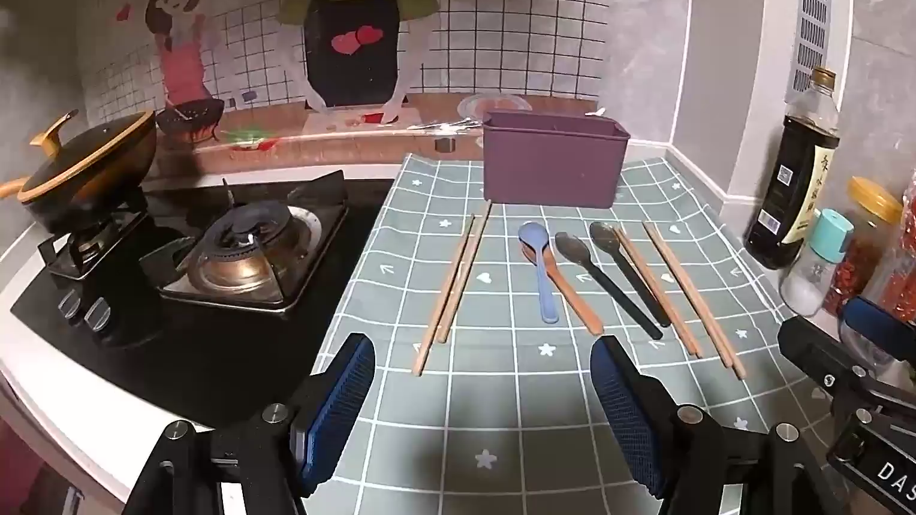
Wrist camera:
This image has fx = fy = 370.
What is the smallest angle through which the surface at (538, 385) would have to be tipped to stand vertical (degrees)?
90
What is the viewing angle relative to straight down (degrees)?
53
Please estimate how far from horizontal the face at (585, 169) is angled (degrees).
88
